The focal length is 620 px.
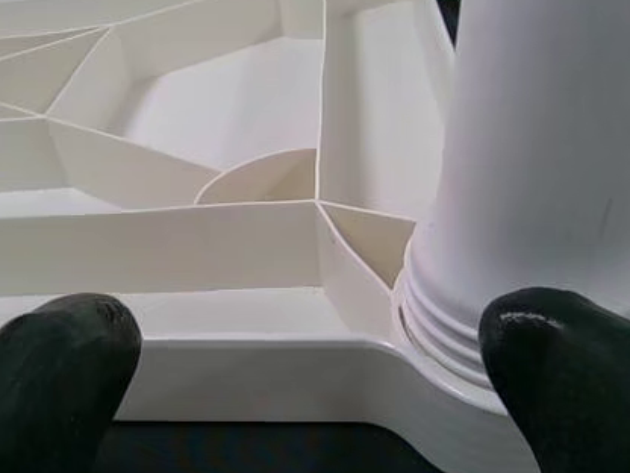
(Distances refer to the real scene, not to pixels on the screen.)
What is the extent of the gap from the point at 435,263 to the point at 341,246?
0.107ft

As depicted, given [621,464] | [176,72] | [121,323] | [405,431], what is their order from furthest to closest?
[176,72] → [405,431] → [121,323] → [621,464]

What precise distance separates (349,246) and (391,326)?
1.06 inches

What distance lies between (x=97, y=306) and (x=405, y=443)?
3.45 inches

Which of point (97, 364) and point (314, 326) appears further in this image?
point (314, 326)

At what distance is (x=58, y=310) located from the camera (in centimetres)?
8.0

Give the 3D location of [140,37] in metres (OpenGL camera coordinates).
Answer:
(-0.090, 0.102, -0.309)

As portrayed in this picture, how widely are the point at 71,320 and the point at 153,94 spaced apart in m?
0.246

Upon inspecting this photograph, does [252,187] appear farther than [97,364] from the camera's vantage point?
Yes

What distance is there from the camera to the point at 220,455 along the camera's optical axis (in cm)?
14.4

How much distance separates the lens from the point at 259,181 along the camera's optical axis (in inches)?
7.20

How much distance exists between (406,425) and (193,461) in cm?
5.1

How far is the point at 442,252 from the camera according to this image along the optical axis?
12.5 cm

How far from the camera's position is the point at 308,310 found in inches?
6.82

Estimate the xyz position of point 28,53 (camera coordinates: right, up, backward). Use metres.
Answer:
(-0.133, 0.085, -0.275)

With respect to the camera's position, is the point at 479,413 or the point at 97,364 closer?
the point at 97,364

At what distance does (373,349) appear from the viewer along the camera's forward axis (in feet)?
0.419

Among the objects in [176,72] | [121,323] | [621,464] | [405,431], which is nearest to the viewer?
[621,464]

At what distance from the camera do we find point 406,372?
0.128 m

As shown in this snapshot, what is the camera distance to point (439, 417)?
0.127 m

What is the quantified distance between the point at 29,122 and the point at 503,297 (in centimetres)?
19.0

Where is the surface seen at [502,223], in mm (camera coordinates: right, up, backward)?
(32, 2, -110)

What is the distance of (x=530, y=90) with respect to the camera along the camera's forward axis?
95 millimetres
